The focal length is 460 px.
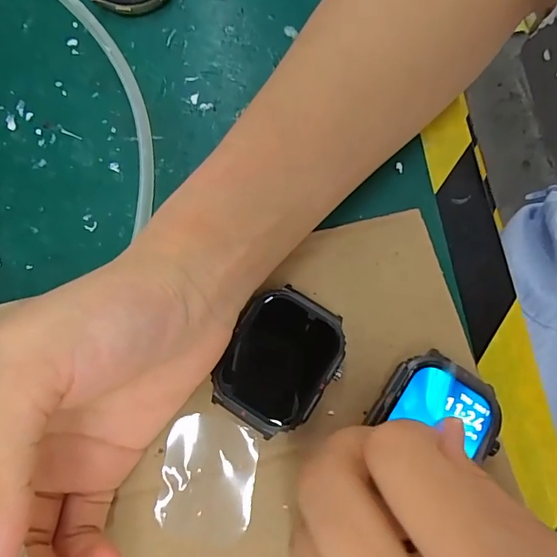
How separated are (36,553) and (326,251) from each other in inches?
5.89

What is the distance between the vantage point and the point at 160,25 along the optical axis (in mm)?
232

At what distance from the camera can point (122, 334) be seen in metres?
0.121

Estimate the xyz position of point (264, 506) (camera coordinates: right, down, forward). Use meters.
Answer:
(-0.005, 0.087, 0.177)

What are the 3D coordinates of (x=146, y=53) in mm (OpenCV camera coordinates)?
(-67, -114, 227)

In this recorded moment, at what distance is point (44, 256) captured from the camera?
0.661 ft

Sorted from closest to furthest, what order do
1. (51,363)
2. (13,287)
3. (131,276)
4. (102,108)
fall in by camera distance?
(51,363)
(131,276)
(13,287)
(102,108)

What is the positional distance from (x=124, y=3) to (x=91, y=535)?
23.8cm

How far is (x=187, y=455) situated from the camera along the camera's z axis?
0.180 m

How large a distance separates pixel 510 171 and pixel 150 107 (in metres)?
1.036

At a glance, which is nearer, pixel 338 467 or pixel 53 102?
pixel 338 467

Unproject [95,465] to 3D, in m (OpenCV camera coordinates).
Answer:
(-0.064, 0.065, 0.158)

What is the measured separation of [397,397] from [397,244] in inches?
2.64

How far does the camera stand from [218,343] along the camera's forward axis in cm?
16.2

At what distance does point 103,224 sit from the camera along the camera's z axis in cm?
20.6

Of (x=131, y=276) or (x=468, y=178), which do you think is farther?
(x=468, y=178)

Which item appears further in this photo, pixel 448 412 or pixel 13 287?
pixel 13 287

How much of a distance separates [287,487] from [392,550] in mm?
78

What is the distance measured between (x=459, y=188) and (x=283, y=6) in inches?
5.17

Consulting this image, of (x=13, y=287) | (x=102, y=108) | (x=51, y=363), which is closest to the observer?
(x=51, y=363)

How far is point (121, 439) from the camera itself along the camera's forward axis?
0.162 meters

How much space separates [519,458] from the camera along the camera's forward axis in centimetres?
18.3

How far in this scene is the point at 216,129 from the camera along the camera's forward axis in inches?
8.67
